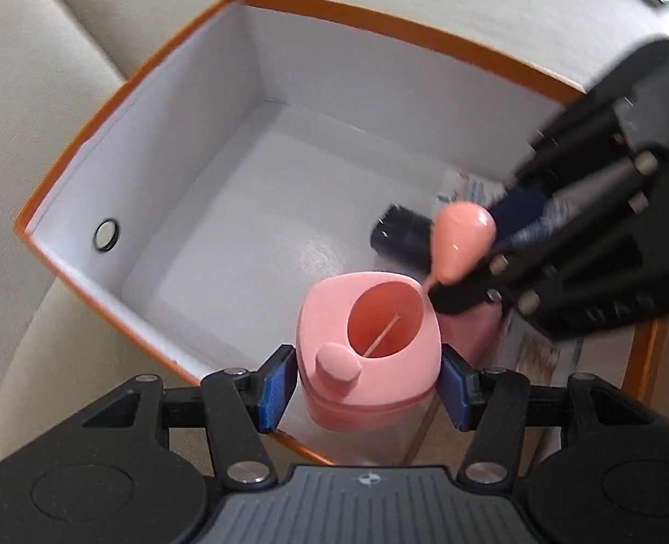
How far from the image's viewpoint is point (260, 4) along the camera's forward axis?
23.1 centimetres

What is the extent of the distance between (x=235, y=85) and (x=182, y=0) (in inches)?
7.03

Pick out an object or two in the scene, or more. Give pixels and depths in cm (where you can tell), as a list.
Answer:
- pink jug (370, 345)
- orange box (399, 27): 20.1 cm

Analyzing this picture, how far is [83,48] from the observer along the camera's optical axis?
0.28 metres

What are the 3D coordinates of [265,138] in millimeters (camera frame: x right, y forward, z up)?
(-56, 308, 105)

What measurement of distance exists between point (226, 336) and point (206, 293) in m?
0.03

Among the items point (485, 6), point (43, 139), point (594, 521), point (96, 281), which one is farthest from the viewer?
point (485, 6)

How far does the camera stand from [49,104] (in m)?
0.27

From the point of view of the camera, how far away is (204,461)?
215 mm

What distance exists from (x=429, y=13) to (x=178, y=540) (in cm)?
46.4

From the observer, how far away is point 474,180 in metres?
0.27

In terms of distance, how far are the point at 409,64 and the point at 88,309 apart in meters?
0.29

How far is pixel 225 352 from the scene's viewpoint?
243 mm

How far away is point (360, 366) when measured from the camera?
0.386ft

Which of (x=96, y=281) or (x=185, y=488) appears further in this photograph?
(x=96, y=281)

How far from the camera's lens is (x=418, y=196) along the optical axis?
0.27m

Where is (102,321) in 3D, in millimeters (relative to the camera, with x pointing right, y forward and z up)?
(-174, 268, -38)

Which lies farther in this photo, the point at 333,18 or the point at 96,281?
the point at 96,281
